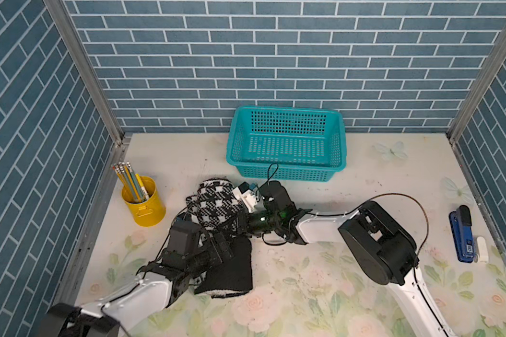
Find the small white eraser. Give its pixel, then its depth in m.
(481, 243), 0.937 m
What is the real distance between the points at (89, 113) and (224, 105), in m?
0.42
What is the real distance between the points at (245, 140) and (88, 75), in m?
0.51
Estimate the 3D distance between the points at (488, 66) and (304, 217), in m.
0.74
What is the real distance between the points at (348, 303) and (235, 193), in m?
0.40
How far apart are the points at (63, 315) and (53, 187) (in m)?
0.57
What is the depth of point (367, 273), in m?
0.64
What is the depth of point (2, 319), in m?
0.73
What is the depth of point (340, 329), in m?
0.83
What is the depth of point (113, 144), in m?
1.26
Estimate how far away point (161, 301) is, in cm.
61.4
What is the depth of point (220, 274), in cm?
83.0
